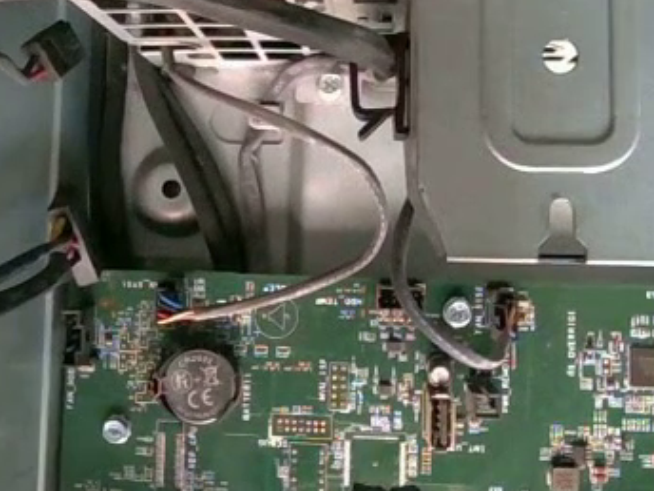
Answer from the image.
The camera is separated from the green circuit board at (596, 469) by 20.9 centimetres.
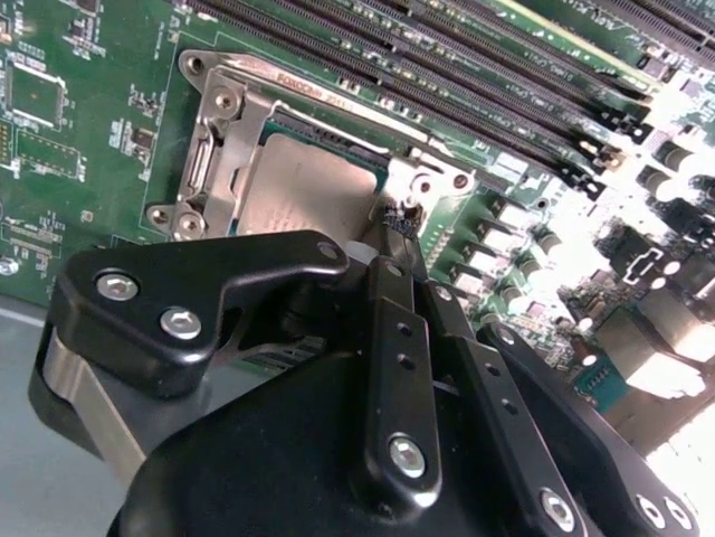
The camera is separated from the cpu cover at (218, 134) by 14.4 centimetres.
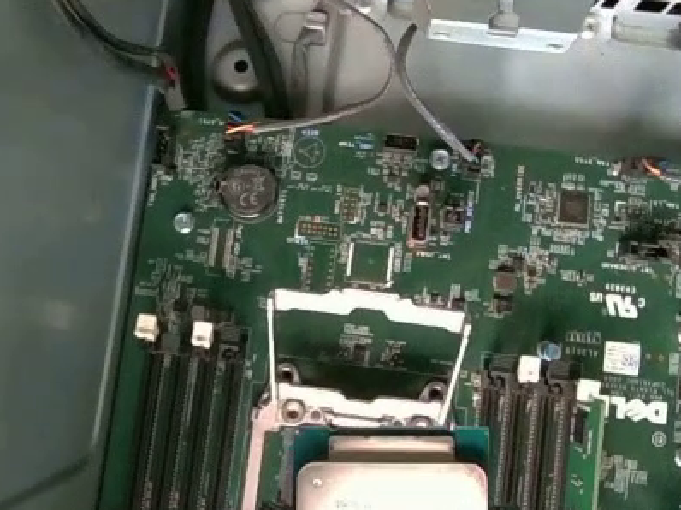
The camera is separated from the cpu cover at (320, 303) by 23.7 centimetres.
